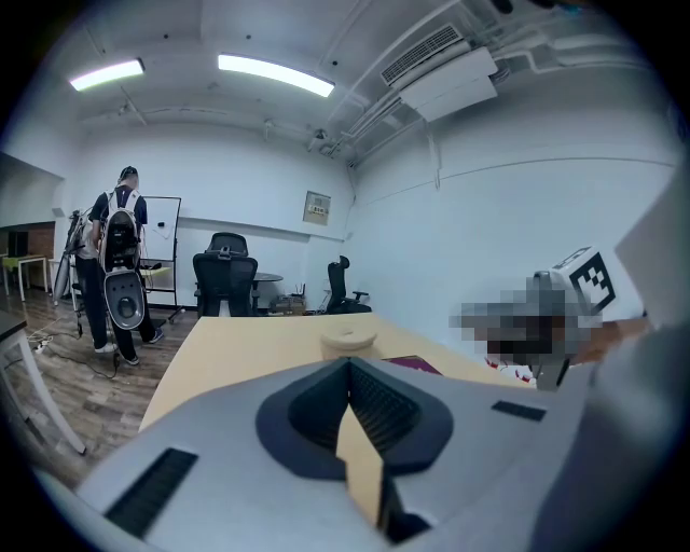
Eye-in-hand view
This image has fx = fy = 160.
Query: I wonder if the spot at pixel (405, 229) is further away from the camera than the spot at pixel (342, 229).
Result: no
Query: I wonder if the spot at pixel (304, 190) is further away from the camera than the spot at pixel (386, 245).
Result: yes
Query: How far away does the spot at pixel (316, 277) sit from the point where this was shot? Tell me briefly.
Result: Roughly 2.91 metres from the viewpoint.
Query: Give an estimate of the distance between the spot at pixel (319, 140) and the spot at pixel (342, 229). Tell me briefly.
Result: Looks like 1.64 metres.
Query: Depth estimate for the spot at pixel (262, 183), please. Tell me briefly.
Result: Around 2.20 metres.
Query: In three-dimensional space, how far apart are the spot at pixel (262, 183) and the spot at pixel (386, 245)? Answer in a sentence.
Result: My estimate is 2.15 metres.
